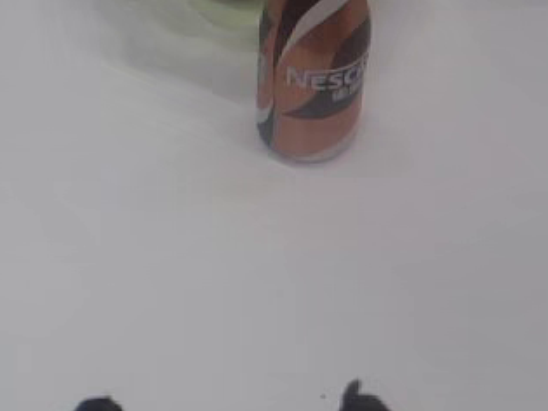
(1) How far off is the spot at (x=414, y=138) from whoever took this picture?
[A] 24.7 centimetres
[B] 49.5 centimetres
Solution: [B] 49.5 centimetres
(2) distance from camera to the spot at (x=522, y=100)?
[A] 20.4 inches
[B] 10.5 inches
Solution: [A] 20.4 inches
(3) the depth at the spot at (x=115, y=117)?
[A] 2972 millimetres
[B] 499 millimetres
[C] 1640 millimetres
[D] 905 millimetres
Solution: [B] 499 millimetres
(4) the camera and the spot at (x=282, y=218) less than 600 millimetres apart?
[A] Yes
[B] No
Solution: [A] Yes
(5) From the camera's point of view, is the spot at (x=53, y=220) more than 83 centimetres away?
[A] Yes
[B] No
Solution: [B] No
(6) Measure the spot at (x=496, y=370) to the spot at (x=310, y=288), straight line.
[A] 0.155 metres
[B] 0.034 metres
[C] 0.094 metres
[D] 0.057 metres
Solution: [C] 0.094 metres
